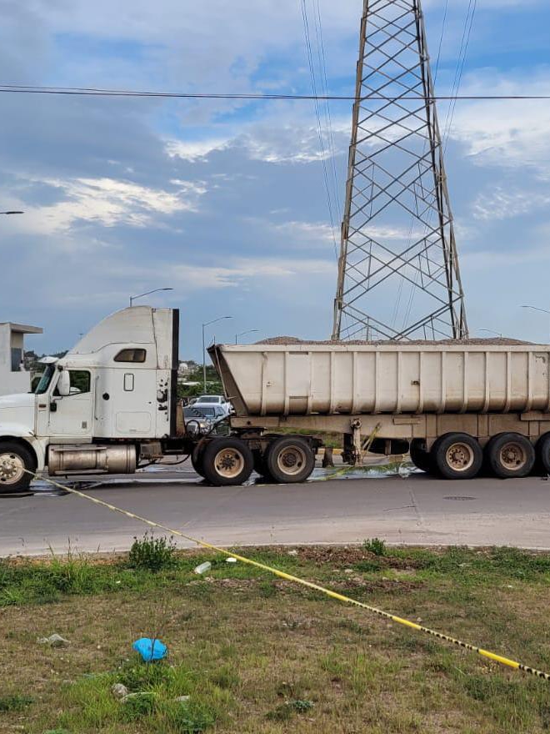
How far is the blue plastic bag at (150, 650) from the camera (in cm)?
571.9
